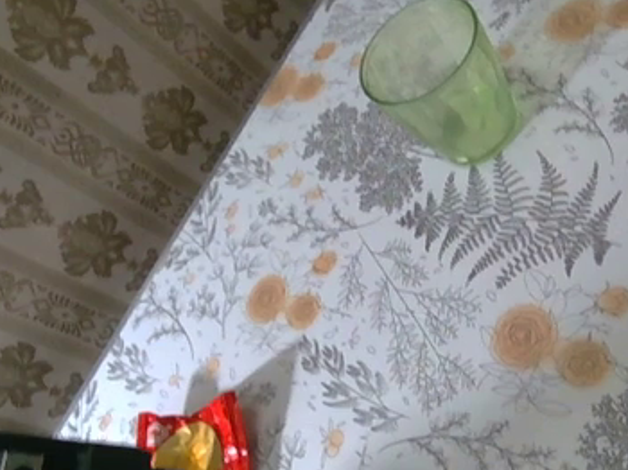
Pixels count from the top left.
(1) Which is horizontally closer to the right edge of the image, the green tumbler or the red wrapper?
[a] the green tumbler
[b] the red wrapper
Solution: a
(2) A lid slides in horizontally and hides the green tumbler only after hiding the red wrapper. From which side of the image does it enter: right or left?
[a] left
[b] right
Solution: a
